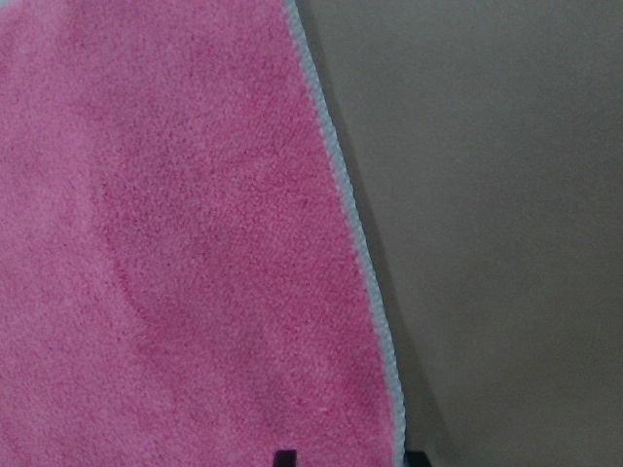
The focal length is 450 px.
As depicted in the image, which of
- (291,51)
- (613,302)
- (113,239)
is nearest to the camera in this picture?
(613,302)

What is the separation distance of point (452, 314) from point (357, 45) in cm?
9.9

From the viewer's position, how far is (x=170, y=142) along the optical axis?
183 mm

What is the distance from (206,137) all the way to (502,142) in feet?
0.356

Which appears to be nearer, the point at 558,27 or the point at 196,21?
the point at 558,27

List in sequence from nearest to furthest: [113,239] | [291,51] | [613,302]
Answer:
[613,302] < [291,51] < [113,239]

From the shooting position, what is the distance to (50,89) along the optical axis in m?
0.201

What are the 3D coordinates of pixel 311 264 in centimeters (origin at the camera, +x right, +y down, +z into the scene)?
(0.0, 1.2, 16.7)

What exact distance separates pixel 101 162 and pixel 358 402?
0.475ft

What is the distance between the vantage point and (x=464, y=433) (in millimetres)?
154

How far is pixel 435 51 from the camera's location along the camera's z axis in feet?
0.491

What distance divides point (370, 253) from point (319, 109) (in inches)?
2.17

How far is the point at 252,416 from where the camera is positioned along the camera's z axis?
7.01 inches

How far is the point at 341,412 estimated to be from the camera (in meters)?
0.167

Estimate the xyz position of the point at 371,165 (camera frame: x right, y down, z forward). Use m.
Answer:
(0.021, -0.023, 0.159)

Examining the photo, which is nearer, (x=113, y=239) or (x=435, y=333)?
(x=435, y=333)

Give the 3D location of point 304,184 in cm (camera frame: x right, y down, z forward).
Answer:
(-0.3, -1.8, 16.6)

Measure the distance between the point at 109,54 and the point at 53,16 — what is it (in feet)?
0.120

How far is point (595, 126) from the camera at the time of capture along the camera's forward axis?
0.137 m

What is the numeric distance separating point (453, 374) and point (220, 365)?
89mm

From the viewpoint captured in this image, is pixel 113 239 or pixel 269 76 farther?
pixel 113 239

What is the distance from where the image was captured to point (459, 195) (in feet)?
0.493

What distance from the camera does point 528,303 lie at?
146mm
